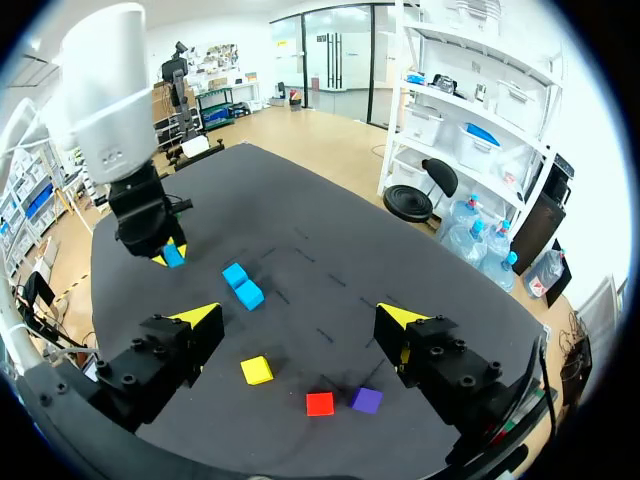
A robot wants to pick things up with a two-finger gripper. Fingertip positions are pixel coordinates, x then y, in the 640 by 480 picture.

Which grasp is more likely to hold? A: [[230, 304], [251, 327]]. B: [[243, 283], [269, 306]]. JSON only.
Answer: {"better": "B", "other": "misses"}

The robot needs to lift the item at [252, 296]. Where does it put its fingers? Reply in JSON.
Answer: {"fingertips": [[237, 319], [266, 279]]}

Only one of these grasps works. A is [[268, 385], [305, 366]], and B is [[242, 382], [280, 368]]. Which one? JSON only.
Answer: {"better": "B", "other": "finger_hits_object"}

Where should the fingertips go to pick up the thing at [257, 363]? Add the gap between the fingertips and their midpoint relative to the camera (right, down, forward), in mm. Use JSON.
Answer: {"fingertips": [[241, 377], [278, 366]], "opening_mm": 54, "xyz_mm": [-61, 185, 231]}

